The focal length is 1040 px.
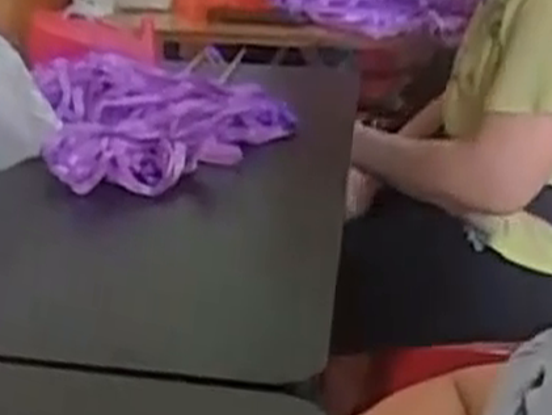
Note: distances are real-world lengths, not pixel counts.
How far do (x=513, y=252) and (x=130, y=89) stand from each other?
1.729ft

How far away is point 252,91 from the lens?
969 millimetres

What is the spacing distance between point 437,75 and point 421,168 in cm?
63.9

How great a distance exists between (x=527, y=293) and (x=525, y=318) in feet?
0.108

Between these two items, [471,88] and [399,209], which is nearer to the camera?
[399,209]

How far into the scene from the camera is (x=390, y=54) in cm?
162.3

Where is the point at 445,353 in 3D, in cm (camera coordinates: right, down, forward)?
(19.9, 17.4, 126.7)

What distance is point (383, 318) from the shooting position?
1.259 metres

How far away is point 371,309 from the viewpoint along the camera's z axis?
125.4cm

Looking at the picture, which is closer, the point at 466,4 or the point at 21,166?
the point at 21,166

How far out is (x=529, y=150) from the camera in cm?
115.3

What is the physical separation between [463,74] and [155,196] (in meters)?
0.658

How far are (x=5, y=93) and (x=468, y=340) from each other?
69.8cm

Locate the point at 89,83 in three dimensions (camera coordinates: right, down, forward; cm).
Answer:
(-16.8, -11.3, 92.8)

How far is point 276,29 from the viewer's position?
5.140ft

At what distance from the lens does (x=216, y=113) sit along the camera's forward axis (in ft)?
3.108

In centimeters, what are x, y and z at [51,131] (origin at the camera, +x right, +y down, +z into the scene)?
(-17.8, -6.0, 81.1)

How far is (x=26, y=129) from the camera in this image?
31.42 inches

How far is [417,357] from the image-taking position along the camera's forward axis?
1273mm

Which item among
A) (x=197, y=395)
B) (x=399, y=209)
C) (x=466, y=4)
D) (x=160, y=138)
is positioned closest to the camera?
(x=197, y=395)

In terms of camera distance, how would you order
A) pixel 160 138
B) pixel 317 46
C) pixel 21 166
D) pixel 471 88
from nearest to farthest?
1. pixel 21 166
2. pixel 160 138
3. pixel 471 88
4. pixel 317 46

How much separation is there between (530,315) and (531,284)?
4.0 centimetres

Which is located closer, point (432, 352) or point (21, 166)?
point (21, 166)
